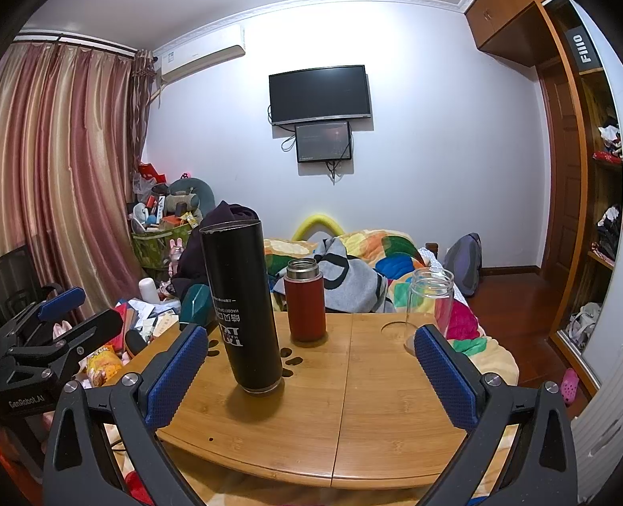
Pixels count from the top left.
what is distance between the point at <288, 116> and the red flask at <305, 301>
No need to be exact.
~1.7 meters
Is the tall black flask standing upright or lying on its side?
The tall black flask is standing upright.
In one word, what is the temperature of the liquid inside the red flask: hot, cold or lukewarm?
Unknown
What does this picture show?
It shows a cluttered bedroom with robot grippers in front of a wooden table that holds two flasks and a clear glass jar, with a bed behind it and screens on the wall.
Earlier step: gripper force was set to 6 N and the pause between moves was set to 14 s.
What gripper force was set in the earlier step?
It was 6 N.
